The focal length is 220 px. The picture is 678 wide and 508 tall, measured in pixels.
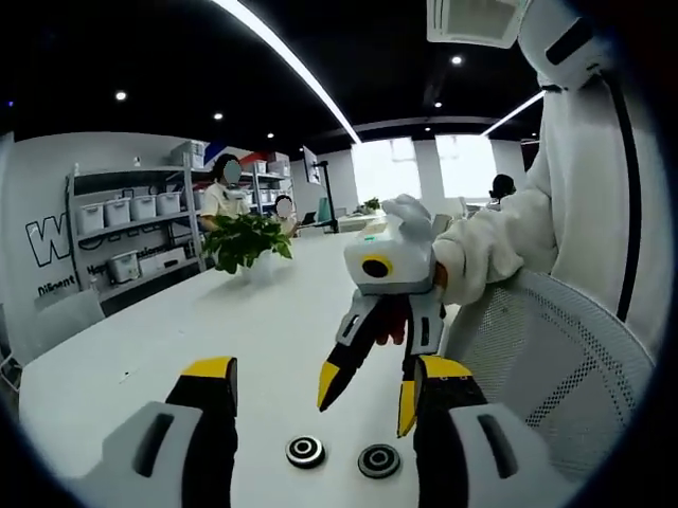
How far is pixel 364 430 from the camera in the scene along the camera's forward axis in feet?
0.697

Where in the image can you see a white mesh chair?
(550, 361)

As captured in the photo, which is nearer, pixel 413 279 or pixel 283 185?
pixel 413 279

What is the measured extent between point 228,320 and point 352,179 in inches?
217.10

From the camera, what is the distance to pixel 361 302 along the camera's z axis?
0.746ft

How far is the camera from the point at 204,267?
2347mm

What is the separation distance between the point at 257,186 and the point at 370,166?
10.108 feet

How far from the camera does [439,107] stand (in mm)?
3725

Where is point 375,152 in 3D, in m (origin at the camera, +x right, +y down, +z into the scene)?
(1.044, -2.716, 5.237)

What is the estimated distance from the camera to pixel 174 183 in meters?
2.345

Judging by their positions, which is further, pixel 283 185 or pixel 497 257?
pixel 283 185

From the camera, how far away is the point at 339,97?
352.8 centimetres

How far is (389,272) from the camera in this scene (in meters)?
0.189

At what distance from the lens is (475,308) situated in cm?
27.0

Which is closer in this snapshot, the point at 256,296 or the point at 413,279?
the point at 413,279

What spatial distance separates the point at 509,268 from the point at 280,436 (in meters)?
0.358

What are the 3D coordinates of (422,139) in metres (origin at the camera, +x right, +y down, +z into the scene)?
(2.235, -3.060, 4.835)

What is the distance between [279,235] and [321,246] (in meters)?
0.663
